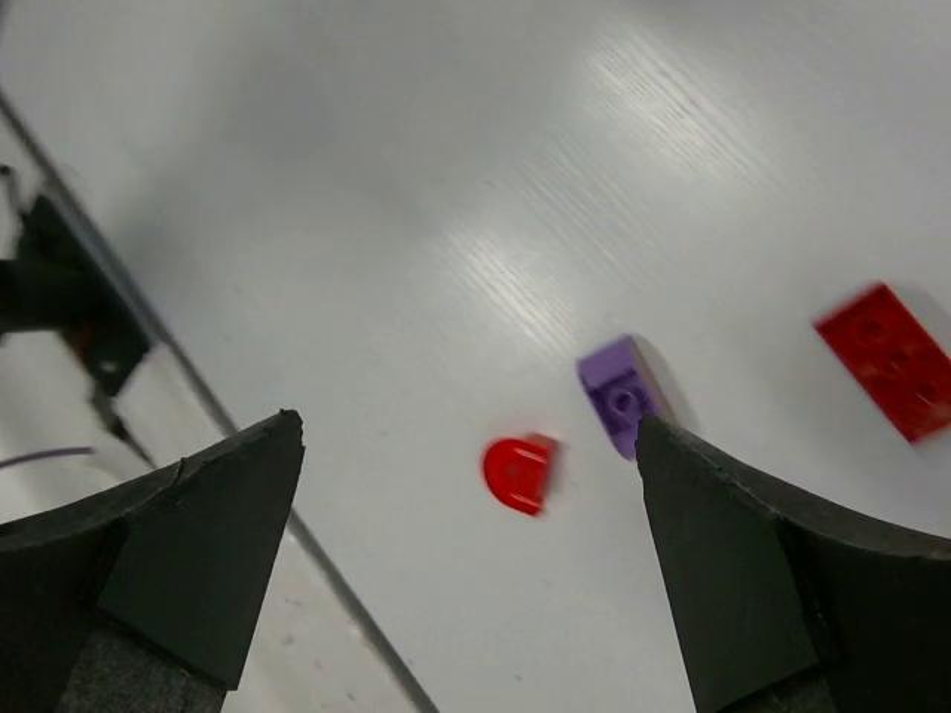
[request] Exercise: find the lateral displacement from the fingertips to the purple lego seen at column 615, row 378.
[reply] right 72mm
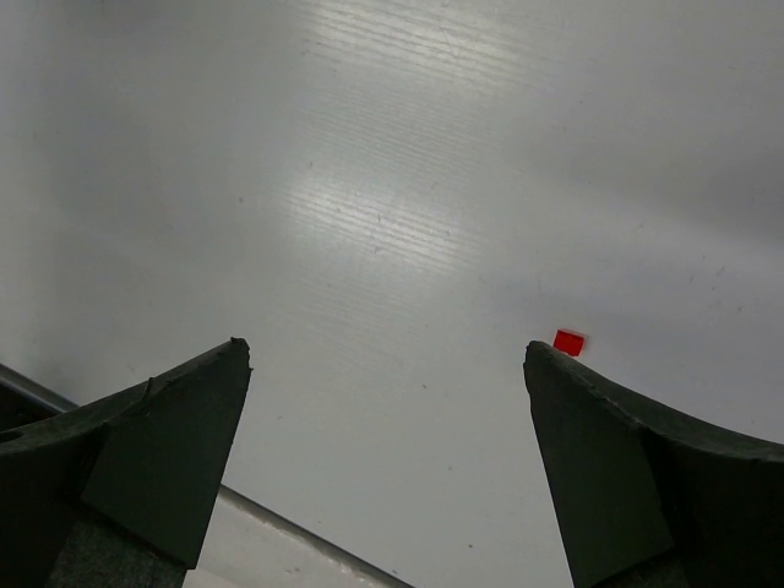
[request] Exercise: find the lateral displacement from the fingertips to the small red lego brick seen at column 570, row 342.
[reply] right 104mm
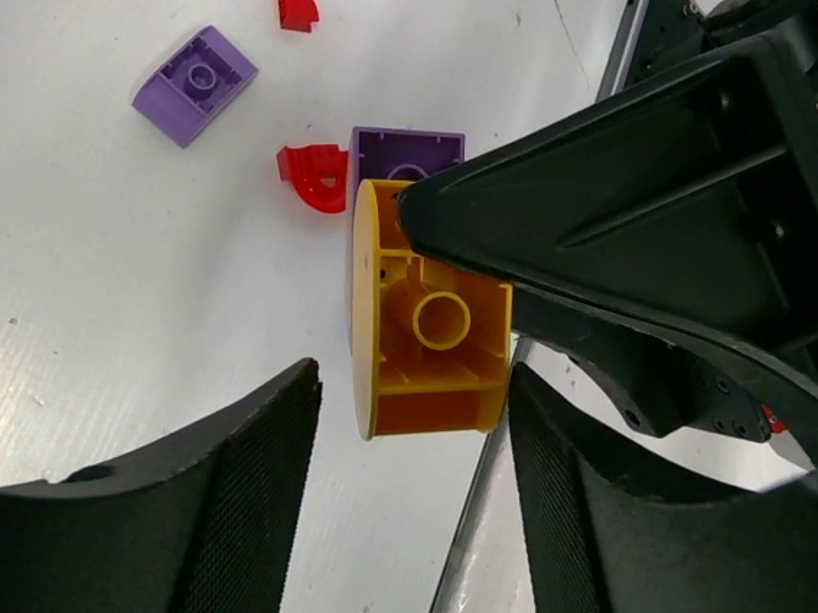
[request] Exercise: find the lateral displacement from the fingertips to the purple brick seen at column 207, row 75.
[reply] left 116mm
